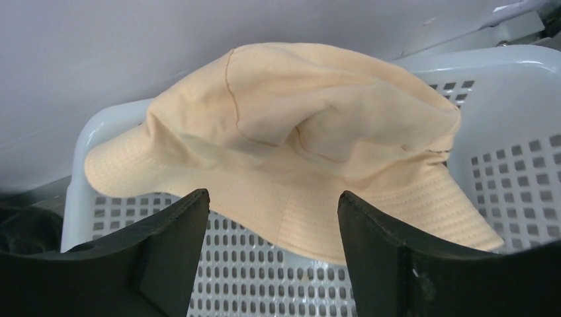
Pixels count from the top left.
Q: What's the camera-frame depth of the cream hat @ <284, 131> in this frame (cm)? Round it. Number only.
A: 16
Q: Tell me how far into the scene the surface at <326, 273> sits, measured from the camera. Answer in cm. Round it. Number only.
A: 26
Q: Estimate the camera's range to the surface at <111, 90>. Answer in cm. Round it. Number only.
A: 22
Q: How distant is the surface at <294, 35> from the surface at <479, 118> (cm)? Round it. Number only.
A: 15
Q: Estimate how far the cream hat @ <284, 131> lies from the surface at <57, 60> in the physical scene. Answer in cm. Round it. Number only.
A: 15
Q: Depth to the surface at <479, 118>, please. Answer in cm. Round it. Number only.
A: 20
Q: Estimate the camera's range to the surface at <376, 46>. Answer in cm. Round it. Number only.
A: 25
